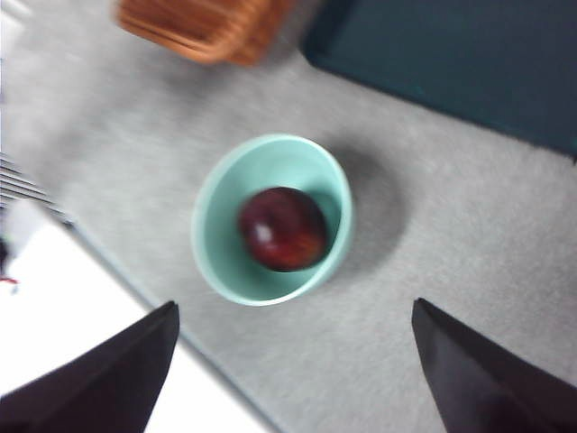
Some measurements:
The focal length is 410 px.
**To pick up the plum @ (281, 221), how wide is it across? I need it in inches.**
roughly 2.3 in

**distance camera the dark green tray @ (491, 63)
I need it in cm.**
roughly 28.8 cm

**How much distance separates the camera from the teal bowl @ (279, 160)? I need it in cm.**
roughly 29.6 cm

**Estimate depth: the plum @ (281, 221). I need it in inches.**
roughly 10.5 in

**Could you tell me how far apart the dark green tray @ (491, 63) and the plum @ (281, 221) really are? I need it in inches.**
roughly 7.3 in

